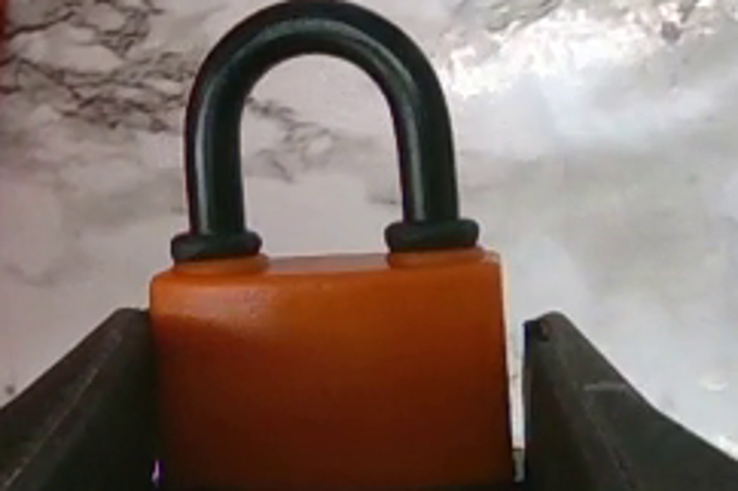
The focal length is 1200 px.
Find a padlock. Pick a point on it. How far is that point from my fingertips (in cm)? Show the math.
Where the fingertips would meet: pixel (347, 333), depth ≈ 14.9 cm
Padlock: pixel (340, 489), depth ≈ 13.4 cm
Forward = object depth − fingertip depth = 13.4 − 14.9 = -1.5 cm
Right of the fingertips ≈ 0.0 cm
Down from the fingertips ≈ 1.6 cm
Total distance = √(forward² + right² + down²) = √((-1.5)² + 0.0² + 1.6²) = 2.2 cm
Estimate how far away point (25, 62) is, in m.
0.358
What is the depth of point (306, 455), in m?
0.135
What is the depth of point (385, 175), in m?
0.310
